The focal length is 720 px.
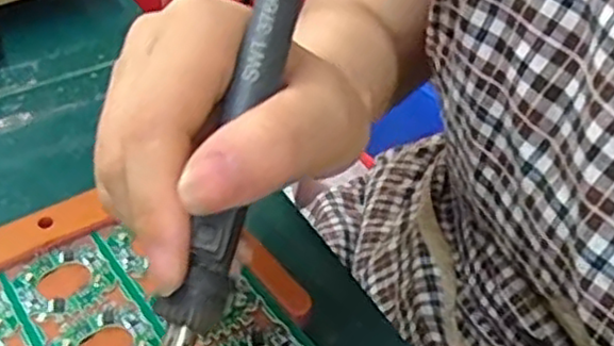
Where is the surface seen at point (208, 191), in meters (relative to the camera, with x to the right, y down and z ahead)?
(-0.024, 0.004, 0.172)

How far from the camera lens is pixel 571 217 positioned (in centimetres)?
22.5

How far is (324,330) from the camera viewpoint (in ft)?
0.86

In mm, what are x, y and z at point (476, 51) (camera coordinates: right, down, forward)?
(50, -38, 247)

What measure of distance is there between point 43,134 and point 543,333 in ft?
0.74

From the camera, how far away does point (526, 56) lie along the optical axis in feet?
0.76

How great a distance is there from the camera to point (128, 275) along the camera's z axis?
0.26 m

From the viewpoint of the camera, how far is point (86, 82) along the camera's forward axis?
361 mm

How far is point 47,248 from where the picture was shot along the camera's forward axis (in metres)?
0.26

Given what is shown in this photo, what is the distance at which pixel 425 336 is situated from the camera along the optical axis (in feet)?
1.05

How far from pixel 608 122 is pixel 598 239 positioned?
0.104 ft

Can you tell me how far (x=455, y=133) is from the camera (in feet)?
0.91

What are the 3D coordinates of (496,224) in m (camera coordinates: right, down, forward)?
(0.061, 0.018, 0.266)

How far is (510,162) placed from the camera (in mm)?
248
